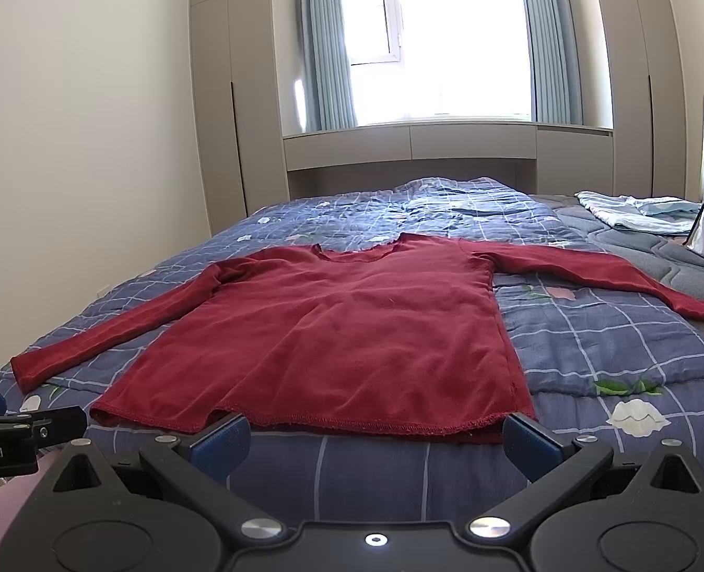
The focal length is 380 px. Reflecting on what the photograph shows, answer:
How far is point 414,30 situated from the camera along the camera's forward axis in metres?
2.232

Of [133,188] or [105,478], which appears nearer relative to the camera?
[105,478]

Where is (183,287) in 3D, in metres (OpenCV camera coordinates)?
(-0.280, -0.001, 0.613)

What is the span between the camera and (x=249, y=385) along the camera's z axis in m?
0.285

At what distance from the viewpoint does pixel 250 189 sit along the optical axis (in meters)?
2.214

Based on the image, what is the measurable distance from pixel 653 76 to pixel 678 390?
236.3 cm

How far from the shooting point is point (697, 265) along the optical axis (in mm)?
595

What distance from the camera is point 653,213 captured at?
0.997m

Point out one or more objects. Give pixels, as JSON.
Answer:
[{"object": "light blue cloth", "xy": [633, 213]}]

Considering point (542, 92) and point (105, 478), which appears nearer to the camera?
point (105, 478)

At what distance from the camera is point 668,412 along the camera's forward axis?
0.210 meters

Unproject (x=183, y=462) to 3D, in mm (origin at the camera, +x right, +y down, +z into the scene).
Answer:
(-39, 39, 77)

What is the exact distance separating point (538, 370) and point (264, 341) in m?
0.267

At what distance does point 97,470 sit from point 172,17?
99.91 inches

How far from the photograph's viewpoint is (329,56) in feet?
7.390

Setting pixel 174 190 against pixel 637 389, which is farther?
pixel 174 190

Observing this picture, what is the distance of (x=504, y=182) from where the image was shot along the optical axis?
2.071 m

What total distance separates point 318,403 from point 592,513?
22.7cm
